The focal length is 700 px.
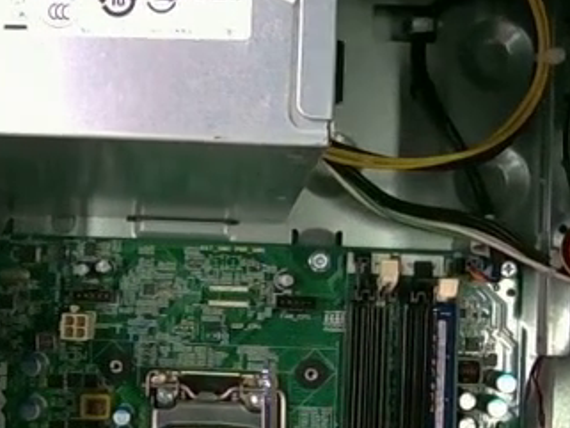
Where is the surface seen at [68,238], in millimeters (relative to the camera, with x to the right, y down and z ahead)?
(-85, 10, 269)

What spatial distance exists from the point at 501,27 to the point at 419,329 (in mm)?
128

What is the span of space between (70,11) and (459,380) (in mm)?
195

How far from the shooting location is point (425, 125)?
29.2 cm

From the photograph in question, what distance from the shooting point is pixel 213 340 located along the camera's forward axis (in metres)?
0.268

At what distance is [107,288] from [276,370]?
0.073 meters

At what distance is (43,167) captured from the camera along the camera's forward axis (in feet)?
0.550

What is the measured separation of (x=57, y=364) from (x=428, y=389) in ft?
0.466

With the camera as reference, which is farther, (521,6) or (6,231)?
(521,6)

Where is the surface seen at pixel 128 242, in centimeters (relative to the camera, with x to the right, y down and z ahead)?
(-6.1, 1.1, 27.0)

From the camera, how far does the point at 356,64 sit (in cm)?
29.4

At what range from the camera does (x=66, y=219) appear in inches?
10.74

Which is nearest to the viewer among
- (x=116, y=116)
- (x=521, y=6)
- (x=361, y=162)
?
(x=116, y=116)

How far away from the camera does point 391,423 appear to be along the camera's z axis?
26.4 centimetres

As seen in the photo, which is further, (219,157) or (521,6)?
(521,6)

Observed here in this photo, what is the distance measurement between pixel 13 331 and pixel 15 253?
3.1 centimetres

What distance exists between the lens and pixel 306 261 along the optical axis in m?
0.273

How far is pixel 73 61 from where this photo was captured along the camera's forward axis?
0.132 metres

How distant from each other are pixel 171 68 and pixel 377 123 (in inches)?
6.65

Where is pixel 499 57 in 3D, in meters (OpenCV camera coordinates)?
(0.086, -0.063, 0.298)

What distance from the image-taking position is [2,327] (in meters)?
0.264

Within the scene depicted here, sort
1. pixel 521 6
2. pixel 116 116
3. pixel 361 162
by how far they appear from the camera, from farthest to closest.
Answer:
pixel 521 6 → pixel 361 162 → pixel 116 116
